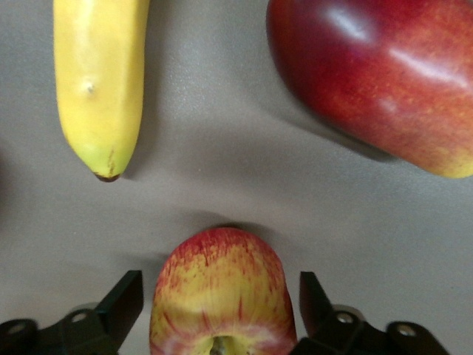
Question: If y grows downward from the top of the photo, does the banana at pixel column 99, row 35 have a bigger y than the apple at pixel column 222, row 299? Answer in JSON.
Answer: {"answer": "no"}

Question: If you traced a finger across the picture starting from its right side, would it hit the apple at pixel column 222, row 299 after the banana at pixel column 99, row 35? Answer in JSON.
Answer: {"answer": "no"}

Question: Which horizontal direction in the camera image points from the banana at pixel column 99, row 35 toward the apple at pixel column 222, row 299: left or right? Answer in JSON.
Answer: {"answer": "right"}

